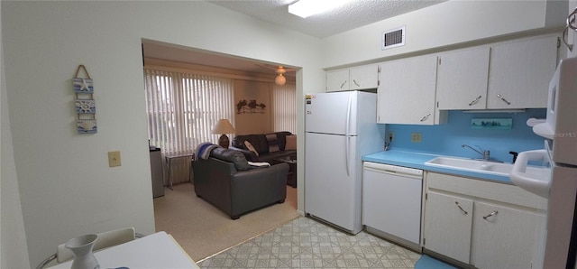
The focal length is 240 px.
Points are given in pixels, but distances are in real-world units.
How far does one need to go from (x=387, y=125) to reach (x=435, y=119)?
2.44 feet

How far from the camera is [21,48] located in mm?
1397

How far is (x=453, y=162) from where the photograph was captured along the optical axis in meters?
2.50

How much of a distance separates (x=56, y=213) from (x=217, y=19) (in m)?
1.93

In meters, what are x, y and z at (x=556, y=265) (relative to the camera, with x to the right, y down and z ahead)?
(0.72, 0.35, 0.64)

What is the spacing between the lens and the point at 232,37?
7.70 feet

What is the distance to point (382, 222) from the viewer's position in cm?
258

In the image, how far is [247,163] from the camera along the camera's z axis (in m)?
3.30

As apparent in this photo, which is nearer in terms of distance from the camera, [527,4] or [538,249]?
[538,249]

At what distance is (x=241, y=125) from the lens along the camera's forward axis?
560cm

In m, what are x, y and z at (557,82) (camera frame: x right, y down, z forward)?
(0.73, -0.14, 0.65)

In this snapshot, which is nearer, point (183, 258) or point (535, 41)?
point (183, 258)

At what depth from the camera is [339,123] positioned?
8.81ft

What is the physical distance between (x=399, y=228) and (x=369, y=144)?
0.94m

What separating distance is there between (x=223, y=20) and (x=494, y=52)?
2.43 metres

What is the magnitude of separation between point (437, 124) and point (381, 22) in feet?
4.06

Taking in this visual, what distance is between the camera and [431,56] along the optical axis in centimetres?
237

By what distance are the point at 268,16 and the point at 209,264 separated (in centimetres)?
253

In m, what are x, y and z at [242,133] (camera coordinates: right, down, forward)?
(-1.10, -0.03, 5.64)

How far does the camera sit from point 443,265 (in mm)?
2188

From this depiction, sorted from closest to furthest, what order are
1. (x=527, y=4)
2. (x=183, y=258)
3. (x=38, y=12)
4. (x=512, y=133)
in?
1. (x=183, y=258)
2. (x=38, y=12)
3. (x=527, y=4)
4. (x=512, y=133)

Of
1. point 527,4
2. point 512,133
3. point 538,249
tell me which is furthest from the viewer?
point 512,133

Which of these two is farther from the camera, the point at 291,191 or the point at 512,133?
the point at 291,191
